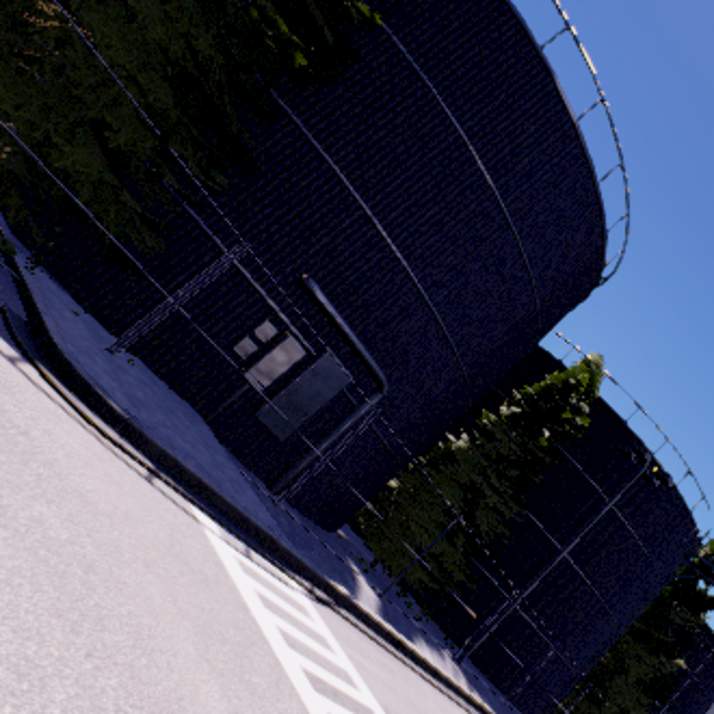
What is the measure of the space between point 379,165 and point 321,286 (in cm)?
318

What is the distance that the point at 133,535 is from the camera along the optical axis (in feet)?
23.4

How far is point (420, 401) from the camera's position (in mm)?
19684

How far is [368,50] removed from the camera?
16357 mm

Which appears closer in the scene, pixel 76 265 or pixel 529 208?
pixel 76 265

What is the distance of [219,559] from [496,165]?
1235 centimetres

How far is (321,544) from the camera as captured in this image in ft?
58.2

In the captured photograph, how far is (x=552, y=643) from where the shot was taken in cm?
3009

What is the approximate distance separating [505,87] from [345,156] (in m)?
4.54

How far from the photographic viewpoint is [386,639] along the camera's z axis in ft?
47.5

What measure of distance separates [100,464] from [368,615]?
7575 millimetres

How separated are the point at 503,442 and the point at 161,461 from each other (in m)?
15.9

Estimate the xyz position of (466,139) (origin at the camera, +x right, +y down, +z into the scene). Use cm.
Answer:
(280, -539, 1689)

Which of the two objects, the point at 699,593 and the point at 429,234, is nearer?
the point at 429,234

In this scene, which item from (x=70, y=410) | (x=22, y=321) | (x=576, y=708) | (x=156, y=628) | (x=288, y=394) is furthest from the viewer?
(x=576, y=708)

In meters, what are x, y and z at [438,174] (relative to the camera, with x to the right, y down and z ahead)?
(2.10, -4.50, 16.91)

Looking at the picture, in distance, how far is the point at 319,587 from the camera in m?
12.8

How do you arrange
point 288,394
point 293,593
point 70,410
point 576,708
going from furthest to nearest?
1. point 576,708
2. point 288,394
3. point 293,593
4. point 70,410

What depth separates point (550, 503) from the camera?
97.8 feet

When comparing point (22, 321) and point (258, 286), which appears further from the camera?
point (258, 286)

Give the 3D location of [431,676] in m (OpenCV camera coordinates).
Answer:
(1.83, 7.38, 15.94)

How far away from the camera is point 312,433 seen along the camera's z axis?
1791cm

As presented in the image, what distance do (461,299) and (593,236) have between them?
205 inches
